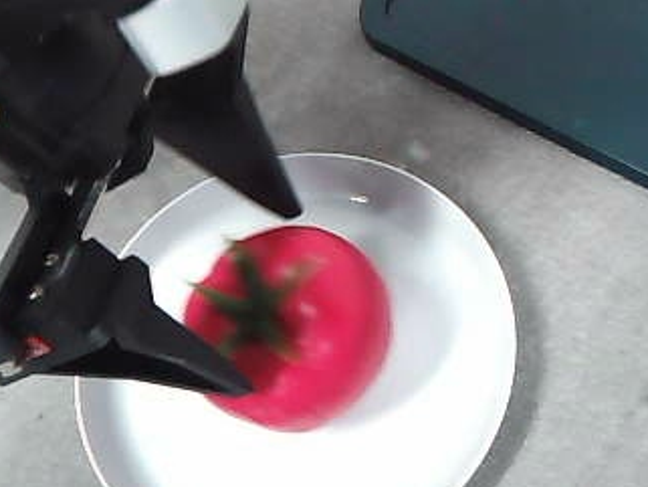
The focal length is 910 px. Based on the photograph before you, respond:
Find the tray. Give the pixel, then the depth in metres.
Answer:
(640, 19), 0.424 metres

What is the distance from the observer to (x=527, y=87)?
420mm

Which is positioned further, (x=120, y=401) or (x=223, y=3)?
(x=120, y=401)

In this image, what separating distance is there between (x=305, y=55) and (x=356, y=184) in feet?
0.299

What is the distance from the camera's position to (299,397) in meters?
0.328

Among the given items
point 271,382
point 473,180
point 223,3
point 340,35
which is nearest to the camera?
point 223,3

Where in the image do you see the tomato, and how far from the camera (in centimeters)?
(289, 328), 32.9 centimeters

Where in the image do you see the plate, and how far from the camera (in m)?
(398, 465), 0.353 m

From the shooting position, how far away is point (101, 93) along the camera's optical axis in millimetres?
249

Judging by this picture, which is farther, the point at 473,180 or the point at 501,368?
the point at 473,180

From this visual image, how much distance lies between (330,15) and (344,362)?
0.214 meters

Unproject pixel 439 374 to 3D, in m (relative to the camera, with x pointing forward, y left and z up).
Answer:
(0.366, -0.046, -0.053)

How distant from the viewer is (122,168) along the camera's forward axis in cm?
29.0

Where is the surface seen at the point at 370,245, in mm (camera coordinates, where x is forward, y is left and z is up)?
(400, -20, -1)

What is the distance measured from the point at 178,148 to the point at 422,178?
141 mm

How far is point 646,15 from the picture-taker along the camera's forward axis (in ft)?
1.395

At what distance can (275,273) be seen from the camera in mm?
340

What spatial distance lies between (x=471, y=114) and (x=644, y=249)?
0.099m

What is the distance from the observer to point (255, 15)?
48.4 cm

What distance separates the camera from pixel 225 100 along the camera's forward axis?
28.9 cm
